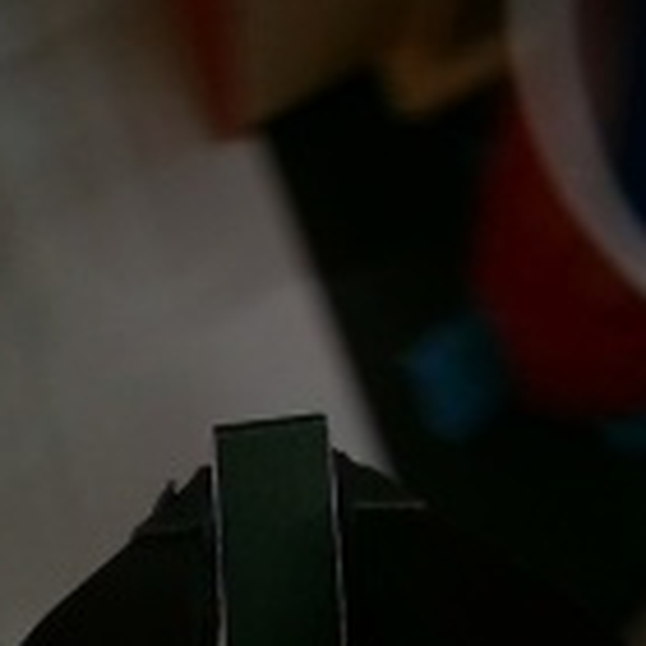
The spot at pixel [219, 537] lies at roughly 11.8 cm from the camera.
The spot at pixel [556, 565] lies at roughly 22.9 cm from the camera.
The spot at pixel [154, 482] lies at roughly 22.8 cm from the camera.
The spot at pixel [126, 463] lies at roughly 22.9 cm from the camera.
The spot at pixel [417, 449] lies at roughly 23.7 cm from the camera.
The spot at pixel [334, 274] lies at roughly 25.0 cm from the camera.
